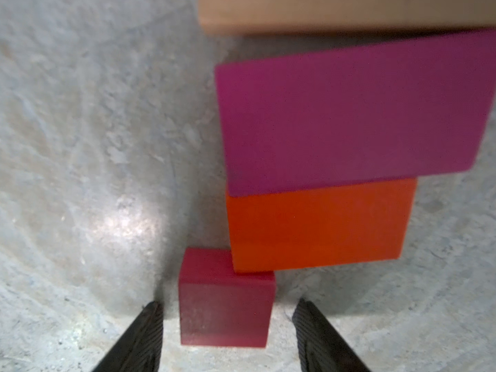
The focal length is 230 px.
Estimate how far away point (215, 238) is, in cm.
8.6
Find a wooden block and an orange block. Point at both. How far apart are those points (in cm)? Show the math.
Wooden block: pixel (226, 301), depth ≈ 7.4 cm
Orange block: pixel (338, 225), depth ≈ 6.5 cm
Difference across the image ≈ 3.9 cm
Depth difference = 7.4 - 6.5 = 0.9 cm
Total distance = √(difference across the image² + depth difference²) = √(3.9² + 0.9²) = 4.0 cm
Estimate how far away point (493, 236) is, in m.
0.09
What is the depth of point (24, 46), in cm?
6.2
